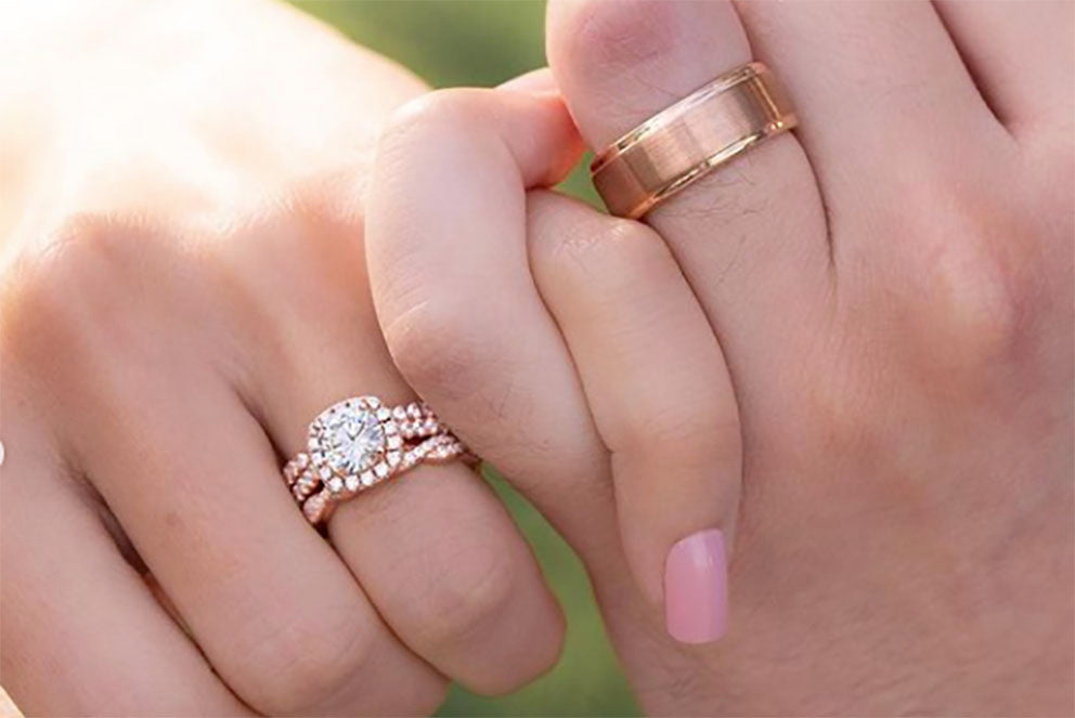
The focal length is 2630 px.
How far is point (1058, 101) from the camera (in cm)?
28.3
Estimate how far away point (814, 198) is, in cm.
27.9
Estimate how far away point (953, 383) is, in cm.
28.0
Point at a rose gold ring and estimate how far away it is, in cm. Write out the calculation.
Position in the image: (691, 139)
Edge pixels: (598, 193), (780, 87)
Span in the image = sqrt((780 - 598)^2 + (193 - 87)^2) = 211 px
Actual span ≈ 2.2 cm
Distance = focal length * actual span / span in the image = 2630 * 2.2 / 211 = 27.4 cm
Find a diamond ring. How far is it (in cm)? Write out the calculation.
Position in the image: (364, 451)
Edge pixels: (286, 481), (438, 420)
Span in the image = sqrt((438 - 286)^2 + (481 - 420)^2) = 164 px
Actual span ≈ 1.7 cm
Distance = focal length * actual span / span in the image = 2630 * 1.7 / 164 = 27.3 cm
